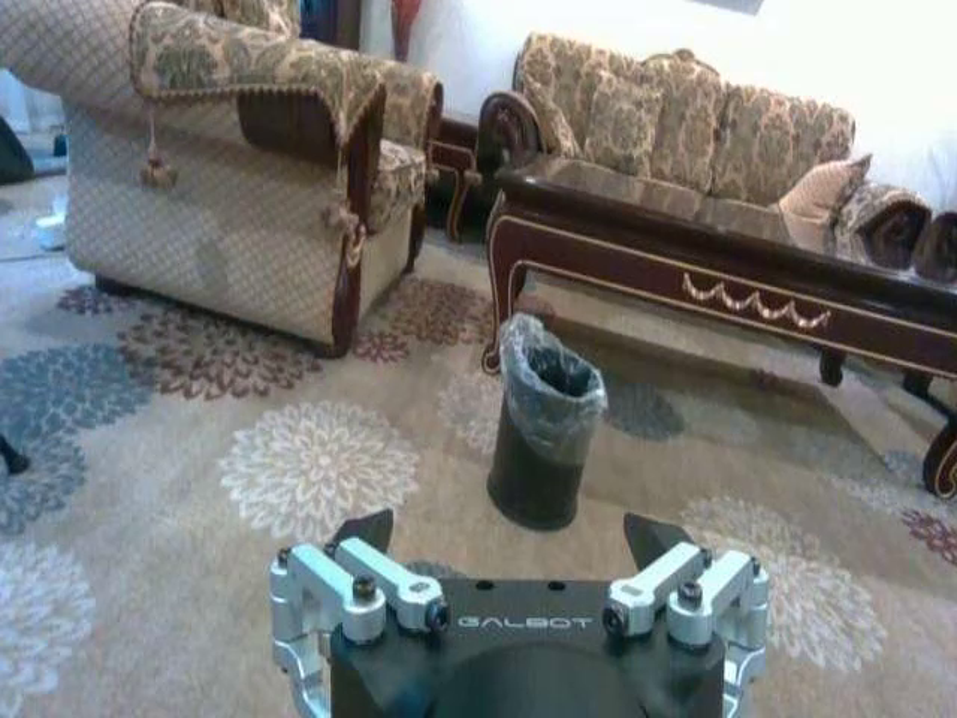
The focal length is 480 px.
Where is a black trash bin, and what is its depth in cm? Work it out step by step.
Position in the image: (554, 403)
Edge pixels: (499, 419), (594, 427)
Size in pixels = √((594 - 499)² + (427 - 419)²) = 95 px
Actual size ≈ 21.8 cm
Distance = focal length · actual size / size in pixels = 480 · 21.8 / 95 = 110.1 cm
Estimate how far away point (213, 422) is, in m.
1.212
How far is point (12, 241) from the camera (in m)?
1.766
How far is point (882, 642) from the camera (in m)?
1.062
